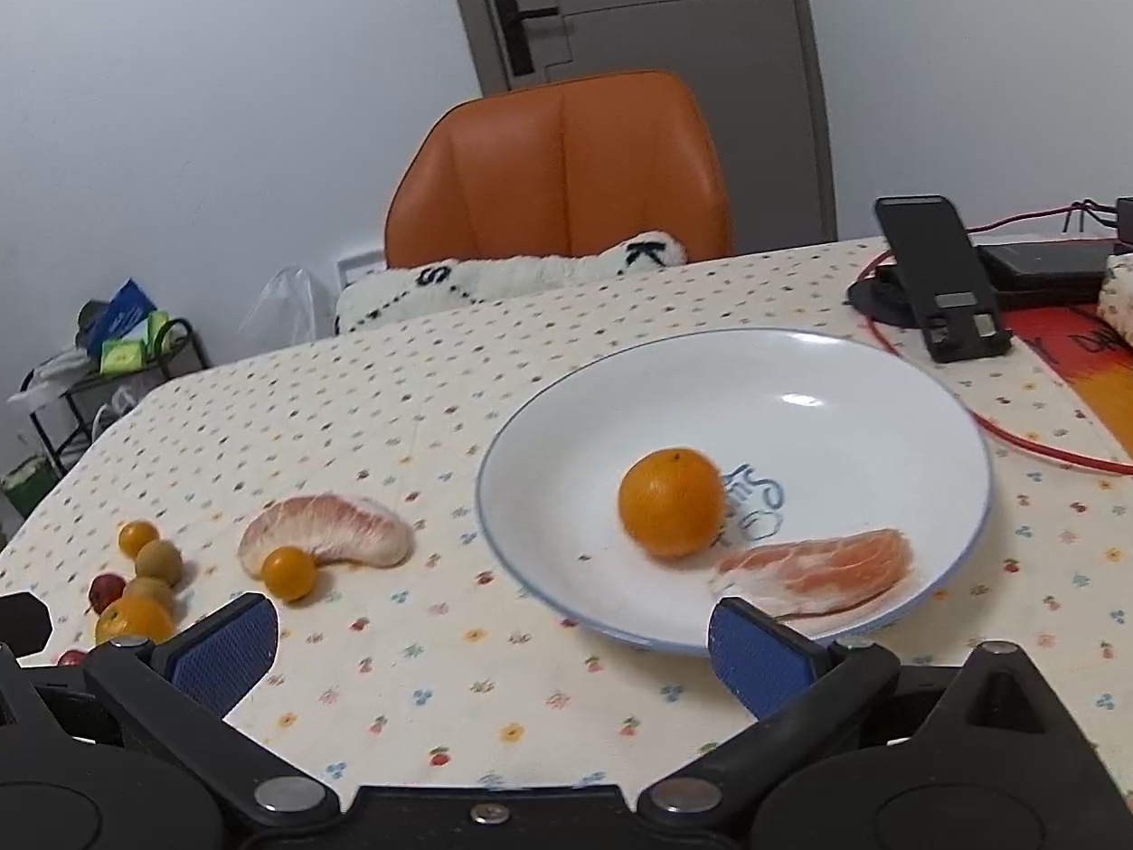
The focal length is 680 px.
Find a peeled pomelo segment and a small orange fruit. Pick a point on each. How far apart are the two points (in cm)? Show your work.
Peeled pomelo segment: at (809, 578), depth ≈ 19.6 cm
Small orange fruit: at (668, 500), depth ≈ 23.6 cm
Offset across the image ≈ 4.4 cm
Depth offset = 23.6 - 19.6 = 4.0 cm
Distance = √(offset across the image² + depth offset²) = √(4.4² + 4.0²) = 5.9 cm
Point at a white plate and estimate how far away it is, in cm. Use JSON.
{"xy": [824, 435], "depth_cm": 28.1}
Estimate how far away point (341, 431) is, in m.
0.424
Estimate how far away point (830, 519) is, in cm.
24.3
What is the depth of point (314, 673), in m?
0.251
